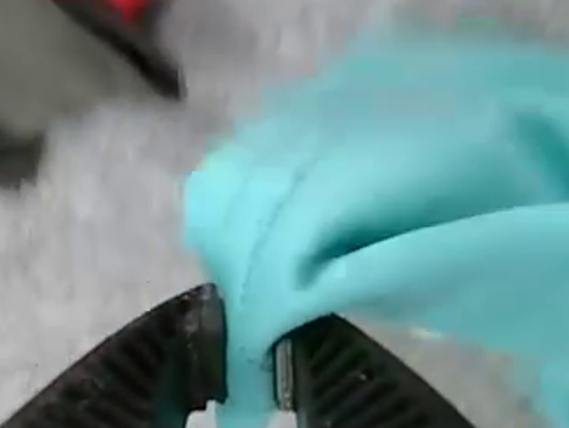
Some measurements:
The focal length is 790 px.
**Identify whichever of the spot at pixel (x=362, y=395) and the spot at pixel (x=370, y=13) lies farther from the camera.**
Probably the spot at pixel (x=370, y=13).

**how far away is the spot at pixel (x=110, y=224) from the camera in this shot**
Around 24.0 cm.

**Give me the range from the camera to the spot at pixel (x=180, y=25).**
Depth: 21.9 cm.

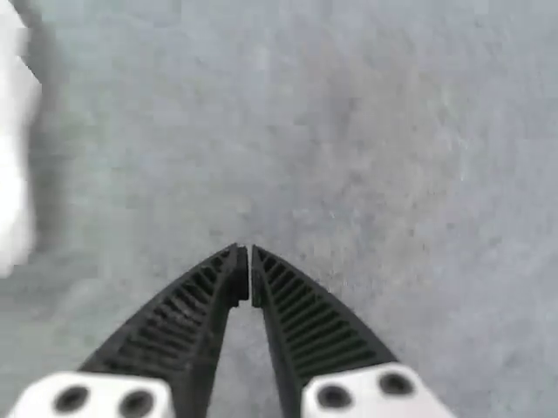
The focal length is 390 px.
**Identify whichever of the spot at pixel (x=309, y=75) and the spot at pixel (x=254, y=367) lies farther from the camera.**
Probably the spot at pixel (x=309, y=75).

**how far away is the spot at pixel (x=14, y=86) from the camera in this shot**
Around 15.5 cm.

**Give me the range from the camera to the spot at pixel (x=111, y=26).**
Depth: 17.7 cm.

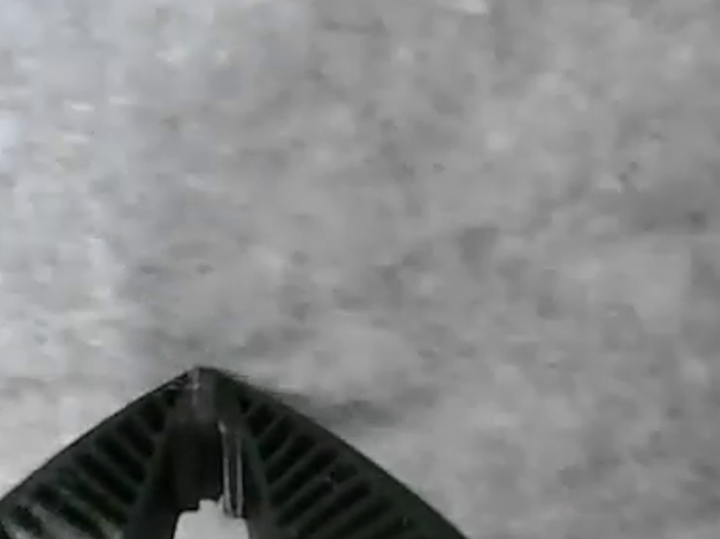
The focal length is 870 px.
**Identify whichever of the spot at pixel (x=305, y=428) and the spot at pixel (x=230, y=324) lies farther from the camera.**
Probably the spot at pixel (x=230, y=324).

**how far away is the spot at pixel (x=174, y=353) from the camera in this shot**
Around 13.9 cm.

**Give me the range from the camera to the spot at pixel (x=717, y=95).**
Depth: 12.6 cm.

